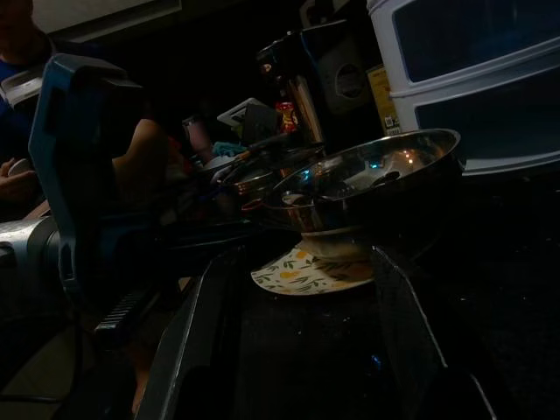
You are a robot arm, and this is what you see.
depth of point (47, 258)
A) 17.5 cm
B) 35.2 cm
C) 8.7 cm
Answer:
A
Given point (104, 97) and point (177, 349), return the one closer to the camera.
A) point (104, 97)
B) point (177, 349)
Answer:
B
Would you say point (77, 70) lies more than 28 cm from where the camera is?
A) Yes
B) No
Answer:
B
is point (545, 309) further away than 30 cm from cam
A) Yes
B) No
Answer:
B
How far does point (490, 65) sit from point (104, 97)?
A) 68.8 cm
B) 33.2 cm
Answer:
B
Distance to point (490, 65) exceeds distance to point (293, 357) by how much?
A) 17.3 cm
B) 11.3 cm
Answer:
B
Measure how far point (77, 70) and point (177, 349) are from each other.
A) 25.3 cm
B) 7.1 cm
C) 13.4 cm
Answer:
C
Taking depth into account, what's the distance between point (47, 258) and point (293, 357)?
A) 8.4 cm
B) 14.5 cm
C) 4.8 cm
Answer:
B
